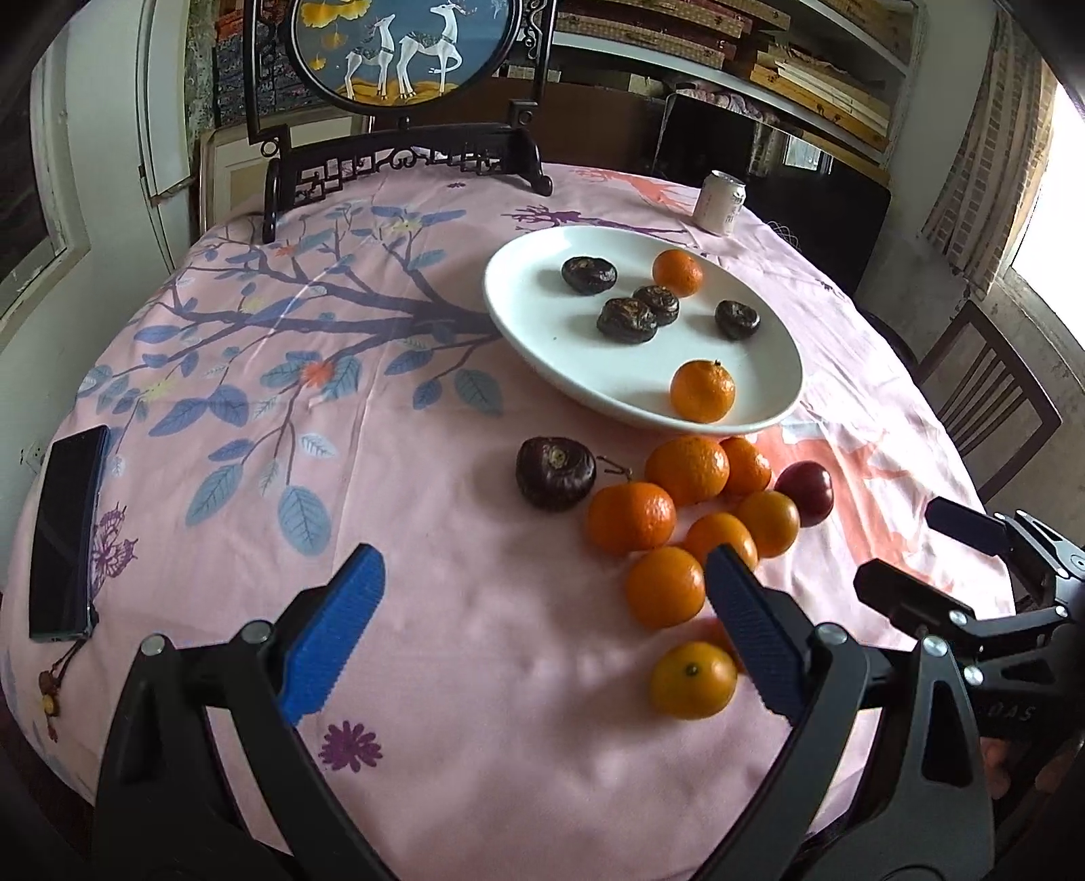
Does the dark brown fruit at (x=555, y=469) exceed the width that fits between gripper fingers opened to 60 mm? True or false? Answer: false
I need the image direction: is the white plate at (x=548, y=322) up or down from the dark brown fruit at (x=555, y=469) in this shot? Answer: up
With the white plate at (x=548, y=322) as the destination, does the dark brown fruit at (x=555, y=469) travel closer to the camera or farther from the camera? Answer: farther
